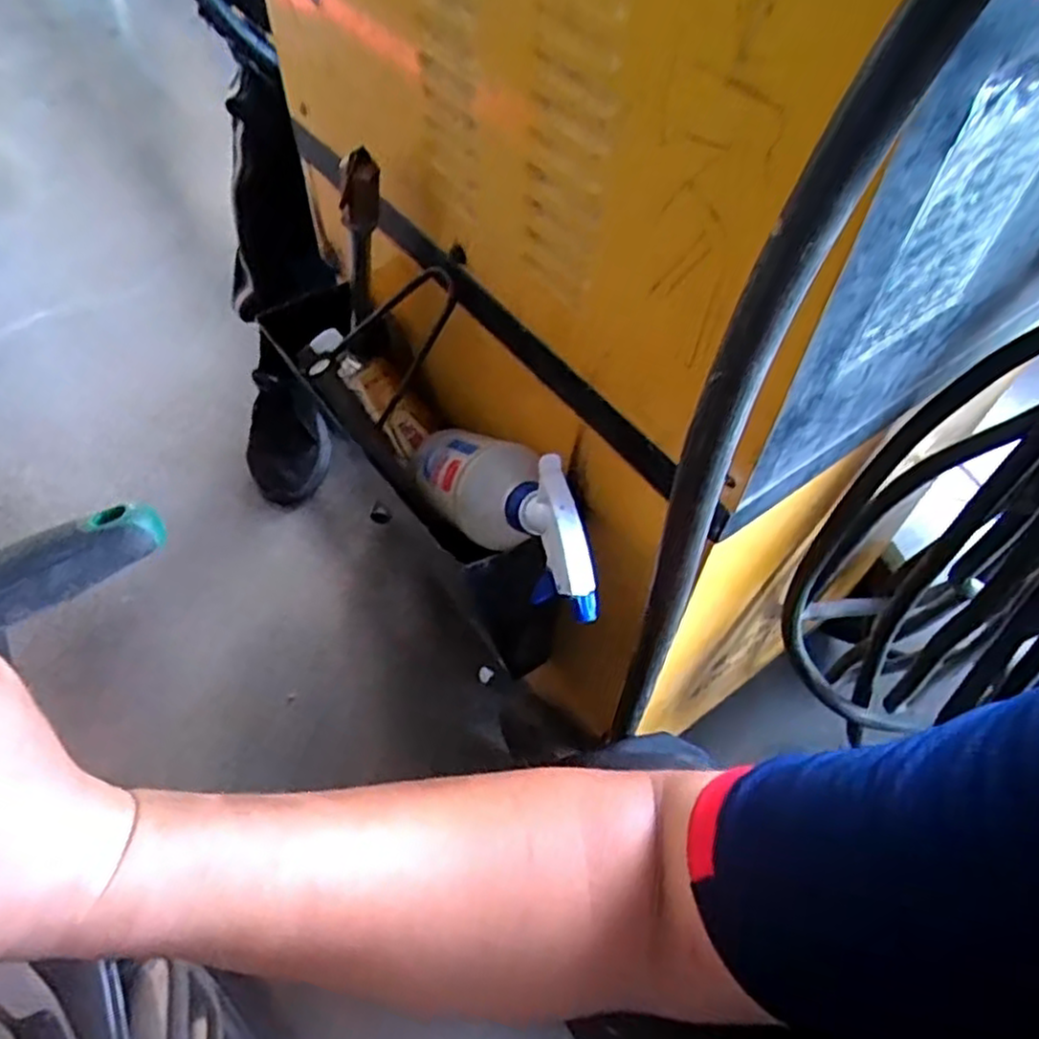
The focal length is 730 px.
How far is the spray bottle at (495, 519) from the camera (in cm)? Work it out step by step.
Edges: (418, 447), (598, 617)
True span ≈ 16.0 cm
Span in the image = sqrt((598 - 418)^2 + (617 - 447)^2) = 248 px
Distance from the camera = focal length * true span / span in the image = 730 * 16.0 / 248 = 47.1 cm
